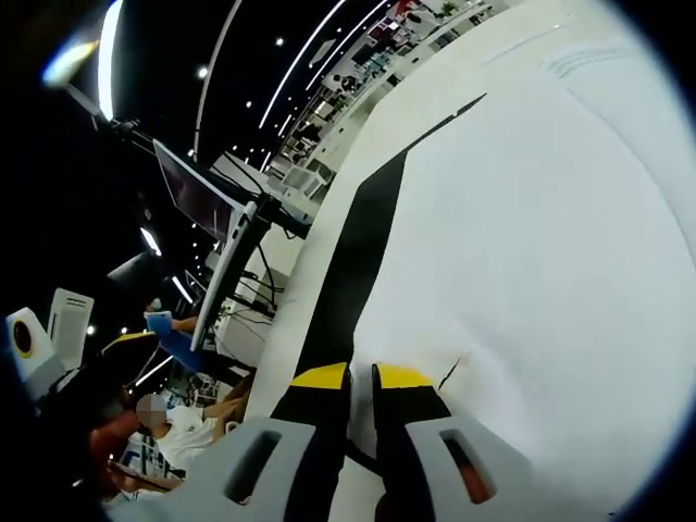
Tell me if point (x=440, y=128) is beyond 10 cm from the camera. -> yep
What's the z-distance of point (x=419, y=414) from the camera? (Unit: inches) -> 2.5 in
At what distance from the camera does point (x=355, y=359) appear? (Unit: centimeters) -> 14.9 cm
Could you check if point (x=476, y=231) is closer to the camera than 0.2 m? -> yep
